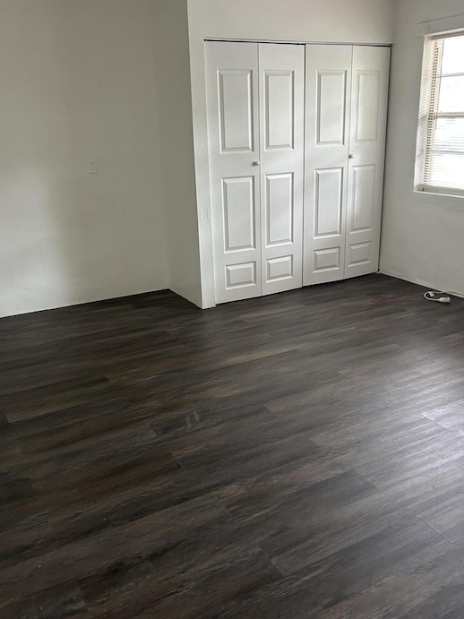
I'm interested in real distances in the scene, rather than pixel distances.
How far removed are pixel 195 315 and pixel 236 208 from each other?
0.92m

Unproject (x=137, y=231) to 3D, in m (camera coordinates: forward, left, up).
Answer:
(5.02, 0.82, 0.67)

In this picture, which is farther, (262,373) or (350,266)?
(350,266)

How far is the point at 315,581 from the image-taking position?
196cm

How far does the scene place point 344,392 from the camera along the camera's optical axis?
10.7 ft

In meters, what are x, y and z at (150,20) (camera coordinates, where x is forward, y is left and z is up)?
(4.62, 0.65, 2.31)

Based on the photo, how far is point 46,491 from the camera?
8.17ft

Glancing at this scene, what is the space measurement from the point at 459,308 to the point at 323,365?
1.55 meters

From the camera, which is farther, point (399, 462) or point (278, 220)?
point (278, 220)

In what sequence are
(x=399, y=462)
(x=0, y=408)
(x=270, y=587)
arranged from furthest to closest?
1. (x=0, y=408)
2. (x=399, y=462)
3. (x=270, y=587)

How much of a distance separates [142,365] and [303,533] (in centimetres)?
180

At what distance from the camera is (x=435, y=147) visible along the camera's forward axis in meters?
4.85

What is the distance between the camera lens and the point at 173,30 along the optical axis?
14.1 ft

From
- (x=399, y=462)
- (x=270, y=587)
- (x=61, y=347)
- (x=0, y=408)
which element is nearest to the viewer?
(x=270, y=587)

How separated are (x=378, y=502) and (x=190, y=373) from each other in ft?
5.05

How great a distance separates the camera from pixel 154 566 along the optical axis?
80.7 inches

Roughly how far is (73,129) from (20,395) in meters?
2.27

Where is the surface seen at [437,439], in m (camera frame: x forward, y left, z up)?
(2.78, -0.99, -0.63)

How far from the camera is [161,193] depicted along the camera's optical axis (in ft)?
16.5

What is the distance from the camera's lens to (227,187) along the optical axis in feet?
14.8

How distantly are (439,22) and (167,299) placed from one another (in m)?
3.09

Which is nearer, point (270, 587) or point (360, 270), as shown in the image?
point (270, 587)

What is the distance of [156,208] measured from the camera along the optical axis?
16.6ft
